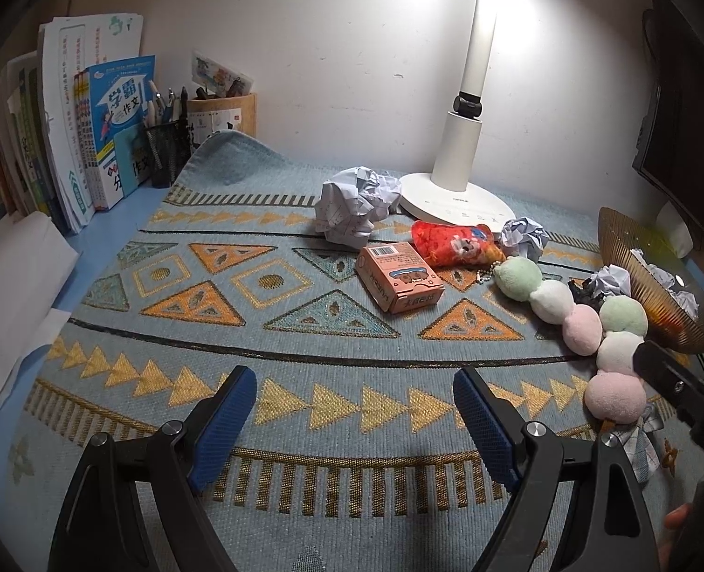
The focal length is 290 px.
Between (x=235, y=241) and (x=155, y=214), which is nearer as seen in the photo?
(x=235, y=241)

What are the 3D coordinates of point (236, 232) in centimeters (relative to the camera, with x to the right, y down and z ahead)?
(-10.9, -5.1, 25.0)

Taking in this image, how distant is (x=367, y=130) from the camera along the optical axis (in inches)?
14.19

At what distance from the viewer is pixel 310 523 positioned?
0.092 m

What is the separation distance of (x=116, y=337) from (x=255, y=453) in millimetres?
130

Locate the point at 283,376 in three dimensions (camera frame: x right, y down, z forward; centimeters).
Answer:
(-3.8, 5.0, 14.9)

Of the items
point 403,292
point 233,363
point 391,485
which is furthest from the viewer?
point 403,292

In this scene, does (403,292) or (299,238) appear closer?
(403,292)

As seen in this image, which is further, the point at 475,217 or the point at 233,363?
the point at 475,217

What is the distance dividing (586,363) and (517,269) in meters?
0.101

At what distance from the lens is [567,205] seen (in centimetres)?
40.4

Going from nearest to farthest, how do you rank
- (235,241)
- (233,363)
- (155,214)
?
(233,363)
(235,241)
(155,214)

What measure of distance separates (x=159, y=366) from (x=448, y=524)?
17.9 cm

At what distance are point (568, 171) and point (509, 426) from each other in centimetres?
50.5

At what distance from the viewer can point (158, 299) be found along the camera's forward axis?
0.585ft

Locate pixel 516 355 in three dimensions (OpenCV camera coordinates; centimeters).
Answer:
(11.6, 4.9, 17.3)

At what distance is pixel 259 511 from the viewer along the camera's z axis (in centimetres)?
9.3

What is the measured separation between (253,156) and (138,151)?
19.8cm

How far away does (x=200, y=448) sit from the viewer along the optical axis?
0.204 feet

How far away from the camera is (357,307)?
19.4 cm

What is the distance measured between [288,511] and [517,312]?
0.212 m

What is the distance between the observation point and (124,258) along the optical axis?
0.208 metres

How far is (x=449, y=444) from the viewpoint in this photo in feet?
0.415
